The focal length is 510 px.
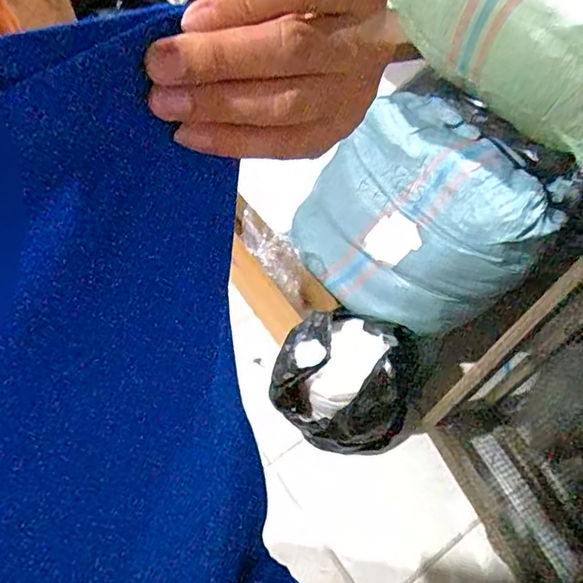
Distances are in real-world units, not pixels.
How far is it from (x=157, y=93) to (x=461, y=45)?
3.899ft

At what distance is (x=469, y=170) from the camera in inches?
41.23

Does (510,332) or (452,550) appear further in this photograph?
(452,550)

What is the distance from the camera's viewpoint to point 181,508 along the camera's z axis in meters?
0.434

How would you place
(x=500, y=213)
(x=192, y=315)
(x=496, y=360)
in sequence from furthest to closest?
1. (x=496, y=360)
2. (x=500, y=213)
3. (x=192, y=315)

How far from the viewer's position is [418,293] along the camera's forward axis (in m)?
1.187

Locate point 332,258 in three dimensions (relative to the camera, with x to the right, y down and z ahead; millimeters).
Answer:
(109, -87, 1350)

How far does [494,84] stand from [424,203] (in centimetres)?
32.0

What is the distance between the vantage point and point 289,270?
4.670 feet

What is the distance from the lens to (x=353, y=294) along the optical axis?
1330 millimetres

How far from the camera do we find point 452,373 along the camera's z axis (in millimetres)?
1254

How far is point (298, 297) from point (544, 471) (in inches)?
29.44

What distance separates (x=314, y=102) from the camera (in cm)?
20.8

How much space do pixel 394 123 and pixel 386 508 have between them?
91.0 centimetres

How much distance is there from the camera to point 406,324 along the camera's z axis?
1.261 meters

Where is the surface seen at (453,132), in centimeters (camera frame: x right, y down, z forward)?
(36.8, -36.0, 116.2)

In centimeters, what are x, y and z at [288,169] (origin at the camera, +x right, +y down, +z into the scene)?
(-0.9, -34.4, 145.5)

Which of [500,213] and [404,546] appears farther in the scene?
[404,546]

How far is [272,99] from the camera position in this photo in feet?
0.657

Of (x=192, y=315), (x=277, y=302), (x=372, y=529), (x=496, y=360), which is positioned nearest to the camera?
(x=192, y=315)

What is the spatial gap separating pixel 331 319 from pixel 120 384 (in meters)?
0.907

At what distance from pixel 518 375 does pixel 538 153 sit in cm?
51.1
